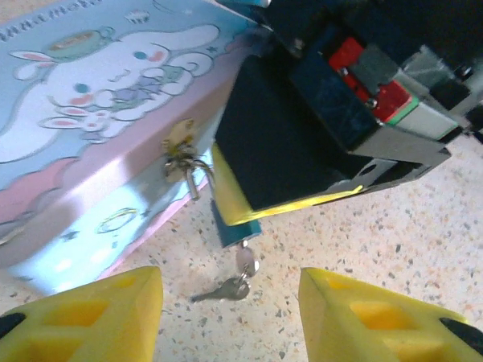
In the wrist view, how should the gripper be shifted to sit in line with the key at pixel 231,290? Answer in cm. No need to be exact.

right 0, then down 6

What is the projected distance from the fingertips to the key at pixel 231,290 along the approach direction? Answer in cm. No need to be exact. Number only.

5

